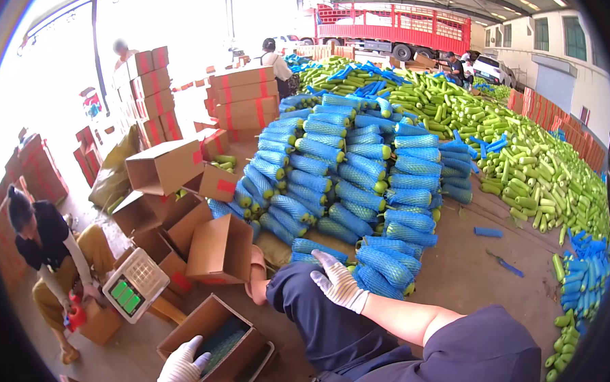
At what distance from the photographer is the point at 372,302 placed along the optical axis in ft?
1.20

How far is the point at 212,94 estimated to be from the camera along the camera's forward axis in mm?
1653

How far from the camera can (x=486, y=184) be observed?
107.9 centimetres

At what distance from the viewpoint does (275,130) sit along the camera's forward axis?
3.893 ft

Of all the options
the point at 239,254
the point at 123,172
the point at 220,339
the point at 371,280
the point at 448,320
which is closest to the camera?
the point at 448,320

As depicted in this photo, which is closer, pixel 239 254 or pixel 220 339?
pixel 220 339

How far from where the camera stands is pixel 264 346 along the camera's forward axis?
555mm

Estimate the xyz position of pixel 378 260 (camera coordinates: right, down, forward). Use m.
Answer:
(0.254, 0.241, 0.664)

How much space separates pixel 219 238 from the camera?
710 mm

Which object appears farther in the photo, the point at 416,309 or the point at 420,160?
the point at 420,160

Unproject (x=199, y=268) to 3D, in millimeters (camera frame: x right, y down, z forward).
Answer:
(-394, 296, 675)

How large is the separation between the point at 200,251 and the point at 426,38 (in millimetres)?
7685

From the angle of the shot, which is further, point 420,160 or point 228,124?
point 228,124

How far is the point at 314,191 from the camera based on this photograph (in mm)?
999

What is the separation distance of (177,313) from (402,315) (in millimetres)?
782

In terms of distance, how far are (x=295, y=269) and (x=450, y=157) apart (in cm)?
114.6

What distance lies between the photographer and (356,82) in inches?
84.77

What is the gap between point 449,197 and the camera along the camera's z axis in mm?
1101

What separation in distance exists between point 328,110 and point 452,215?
0.97 m

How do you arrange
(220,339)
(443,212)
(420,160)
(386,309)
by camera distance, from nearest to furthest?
(386,309)
(220,339)
(420,160)
(443,212)

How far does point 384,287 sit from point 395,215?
34.8 cm

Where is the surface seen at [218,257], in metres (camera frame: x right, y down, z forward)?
(-0.301, 0.237, 0.664)

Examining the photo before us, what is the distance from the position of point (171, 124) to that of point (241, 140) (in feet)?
2.13
